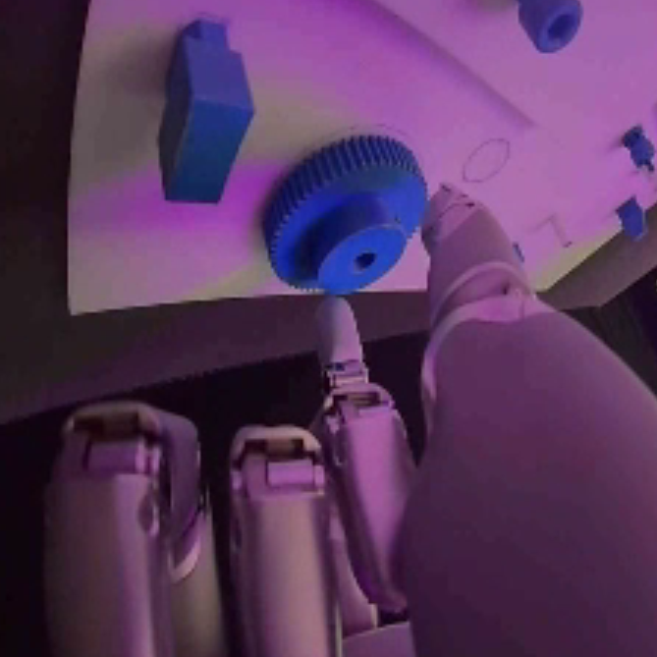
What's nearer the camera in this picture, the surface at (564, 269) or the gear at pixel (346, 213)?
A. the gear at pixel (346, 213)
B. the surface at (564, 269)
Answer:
A. the gear at pixel (346, 213)
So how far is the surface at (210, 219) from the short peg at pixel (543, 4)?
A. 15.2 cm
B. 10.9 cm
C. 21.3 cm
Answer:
B. 10.9 cm
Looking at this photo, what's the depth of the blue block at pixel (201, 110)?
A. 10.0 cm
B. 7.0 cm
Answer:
B. 7.0 cm
